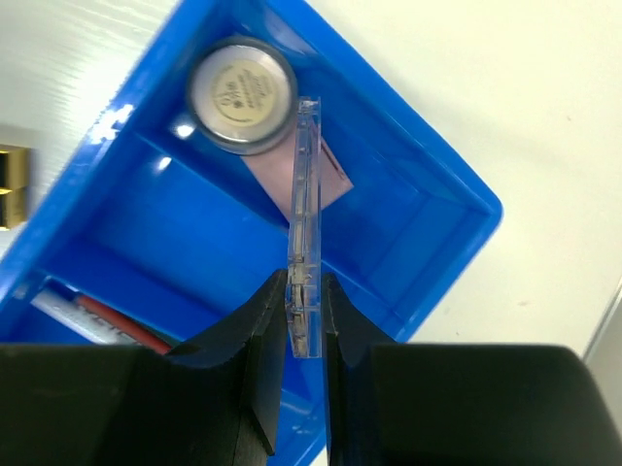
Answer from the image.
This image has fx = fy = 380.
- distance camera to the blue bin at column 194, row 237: 0.25 meters
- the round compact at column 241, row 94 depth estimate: 0.21 meters
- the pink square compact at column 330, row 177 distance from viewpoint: 0.25 meters
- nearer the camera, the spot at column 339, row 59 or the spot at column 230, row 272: The spot at column 339, row 59
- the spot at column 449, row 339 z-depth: 0.35 meters
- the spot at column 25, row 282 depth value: 0.18 meters
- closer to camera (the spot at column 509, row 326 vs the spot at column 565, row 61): The spot at column 565, row 61
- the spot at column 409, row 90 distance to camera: 0.27 meters
